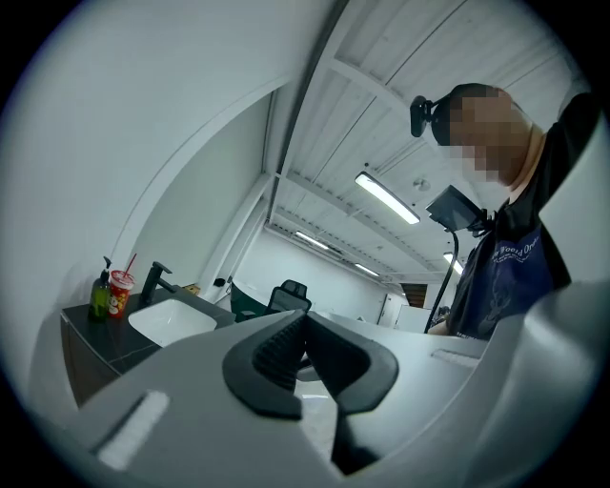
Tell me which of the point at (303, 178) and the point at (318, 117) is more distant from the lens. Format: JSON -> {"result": "point at (303, 178)"}
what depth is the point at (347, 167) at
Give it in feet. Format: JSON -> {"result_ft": 6}
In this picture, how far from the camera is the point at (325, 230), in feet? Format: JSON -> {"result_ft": 14}
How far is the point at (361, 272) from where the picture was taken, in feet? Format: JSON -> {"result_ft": 17}
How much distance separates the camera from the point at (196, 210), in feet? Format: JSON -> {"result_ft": 3}
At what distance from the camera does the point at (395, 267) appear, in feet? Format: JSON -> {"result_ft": 15}
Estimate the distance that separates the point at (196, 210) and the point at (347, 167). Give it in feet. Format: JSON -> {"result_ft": 6}
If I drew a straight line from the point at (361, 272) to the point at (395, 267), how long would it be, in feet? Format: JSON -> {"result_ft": 4}
